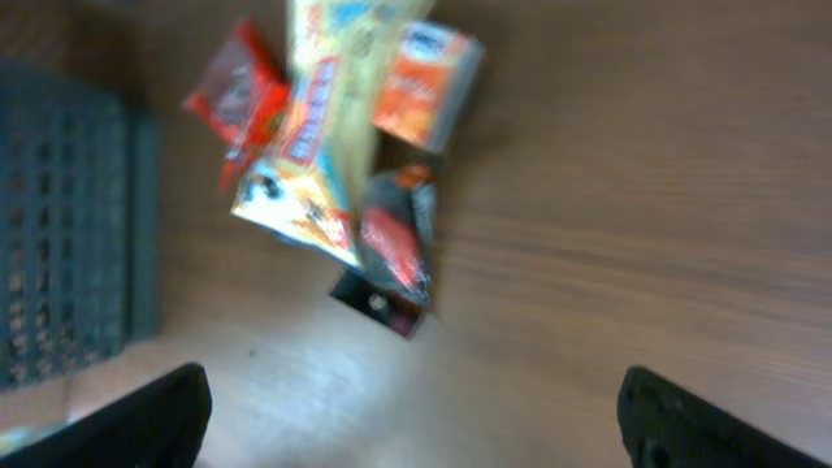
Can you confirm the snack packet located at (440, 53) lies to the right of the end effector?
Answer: Yes
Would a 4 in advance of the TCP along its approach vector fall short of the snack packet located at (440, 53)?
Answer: Yes
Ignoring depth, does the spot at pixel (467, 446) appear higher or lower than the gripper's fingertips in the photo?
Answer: Lower
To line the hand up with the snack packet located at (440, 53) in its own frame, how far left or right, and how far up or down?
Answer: 0.6 in right, 2.5 in up
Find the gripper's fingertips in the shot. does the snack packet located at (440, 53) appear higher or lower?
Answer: Higher
